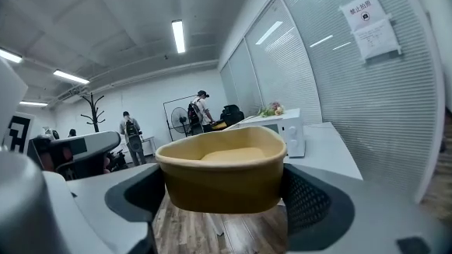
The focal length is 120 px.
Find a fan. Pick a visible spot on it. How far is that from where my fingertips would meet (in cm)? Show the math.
Where the fingertips would meet: at (214, 166), depth ≈ 10.7 cm
Fan: at (180, 122), depth ≈ 382.2 cm
Ahead = object depth − fingertip depth = 382.2 − 10.7 = 371.5 cm
Right of the fingertips ≈ -140.0 cm
Down from the fingertips ≈ 33.0 cm
Distance = √(ahead² + right² + down²) = √(371.5² + (-140.0)² + 33.0²) = 398.4 cm
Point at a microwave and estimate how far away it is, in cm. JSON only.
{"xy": [289, 125], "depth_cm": 64.0}
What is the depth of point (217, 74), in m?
4.616
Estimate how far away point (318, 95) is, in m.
1.088
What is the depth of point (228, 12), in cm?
234.4
